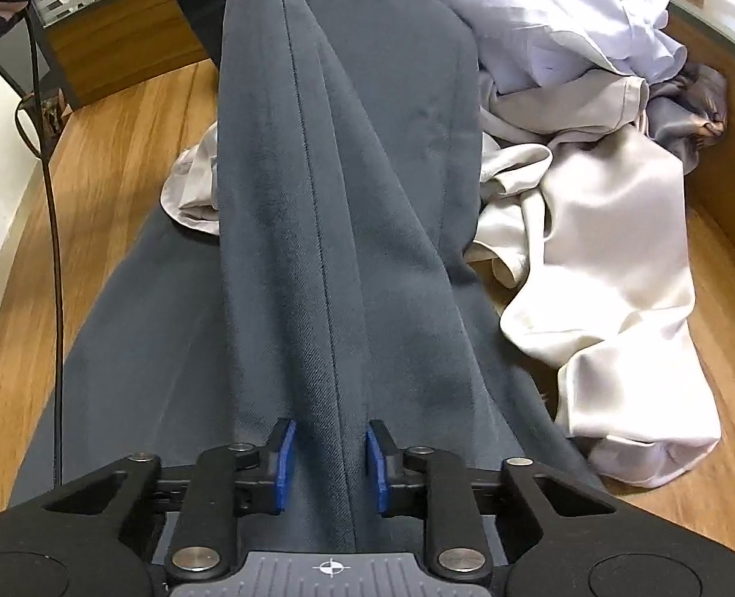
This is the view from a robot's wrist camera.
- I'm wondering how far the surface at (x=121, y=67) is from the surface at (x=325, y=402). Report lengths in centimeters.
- 54.7 centimeters
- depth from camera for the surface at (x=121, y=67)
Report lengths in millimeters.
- 446 millimeters
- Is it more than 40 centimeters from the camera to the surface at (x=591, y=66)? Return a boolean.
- False
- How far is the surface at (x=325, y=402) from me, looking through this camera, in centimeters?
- 11.7 centimeters
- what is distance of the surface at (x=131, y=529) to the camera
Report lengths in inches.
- 2.3 inches
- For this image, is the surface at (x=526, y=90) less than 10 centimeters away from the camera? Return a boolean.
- False
